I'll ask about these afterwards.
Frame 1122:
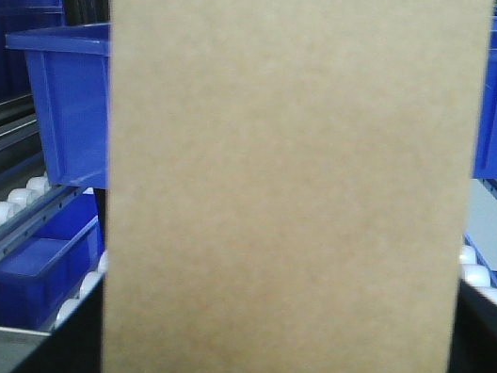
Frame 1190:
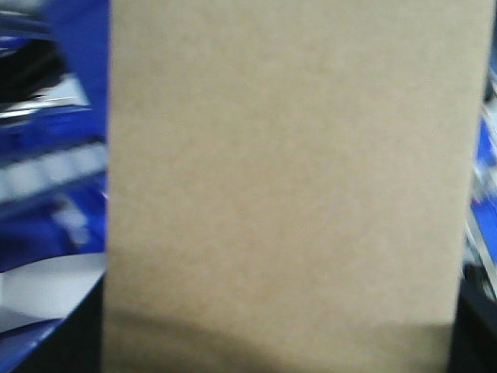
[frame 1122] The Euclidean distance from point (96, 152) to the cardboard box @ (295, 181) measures 20.6 inches.
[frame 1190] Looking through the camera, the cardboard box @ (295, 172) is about 3.3 inches away.
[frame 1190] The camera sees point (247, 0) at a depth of 3.2 inches.
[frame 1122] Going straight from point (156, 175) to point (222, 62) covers 0.8 inches.
